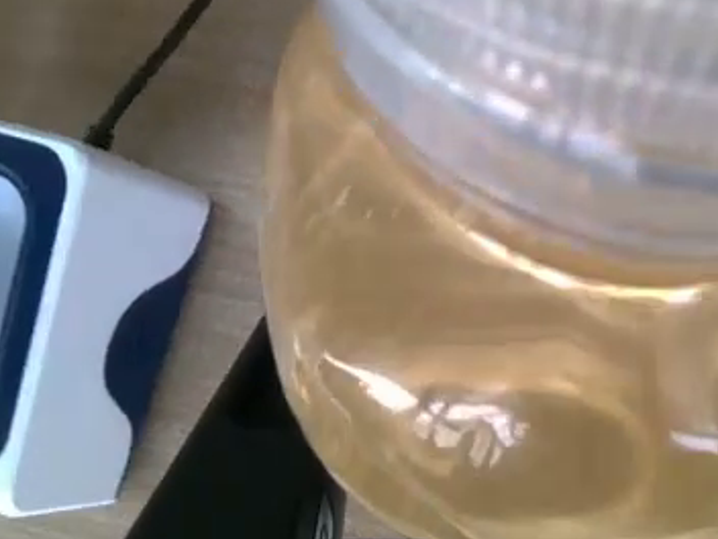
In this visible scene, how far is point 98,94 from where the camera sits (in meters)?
0.272

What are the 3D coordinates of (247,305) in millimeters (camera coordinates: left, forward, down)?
(36, 234, 12)

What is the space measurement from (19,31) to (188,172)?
103 mm

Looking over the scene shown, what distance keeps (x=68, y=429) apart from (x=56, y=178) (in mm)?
66

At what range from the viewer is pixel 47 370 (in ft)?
0.584

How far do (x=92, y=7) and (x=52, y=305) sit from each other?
0.159 meters

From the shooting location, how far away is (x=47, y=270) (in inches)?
6.98

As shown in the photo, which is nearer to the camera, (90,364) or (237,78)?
(90,364)

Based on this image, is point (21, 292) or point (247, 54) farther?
point (247, 54)

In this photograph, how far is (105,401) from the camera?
0.654 feet

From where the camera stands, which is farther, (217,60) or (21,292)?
(217,60)

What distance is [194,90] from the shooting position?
0.259m

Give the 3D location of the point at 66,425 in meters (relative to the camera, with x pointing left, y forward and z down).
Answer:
(0.075, 0.189, 0.041)

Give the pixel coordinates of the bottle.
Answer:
(596,362)

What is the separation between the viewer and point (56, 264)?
0.578 ft

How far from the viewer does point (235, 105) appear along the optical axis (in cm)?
25.3

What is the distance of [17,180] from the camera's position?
187 mm

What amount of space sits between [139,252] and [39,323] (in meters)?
0.031
